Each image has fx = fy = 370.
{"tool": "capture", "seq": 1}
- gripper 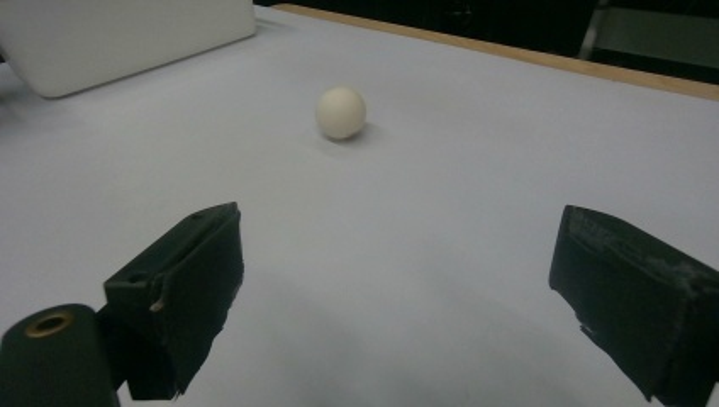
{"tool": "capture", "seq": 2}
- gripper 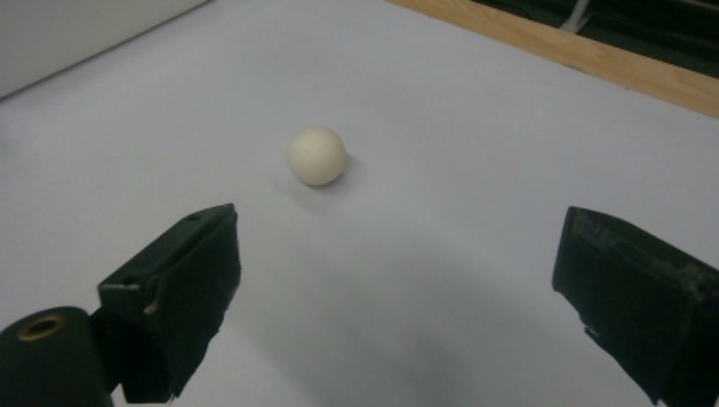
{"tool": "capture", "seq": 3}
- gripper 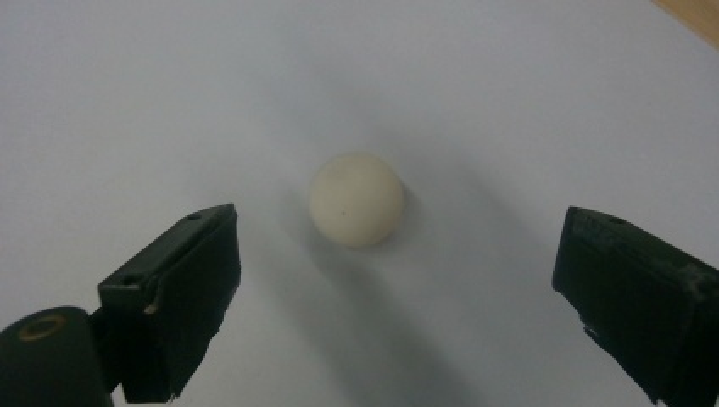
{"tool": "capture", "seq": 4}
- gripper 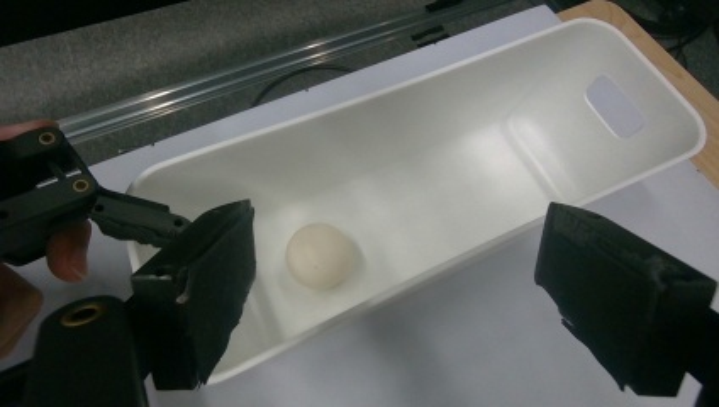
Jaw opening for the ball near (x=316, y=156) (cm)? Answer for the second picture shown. 3.9
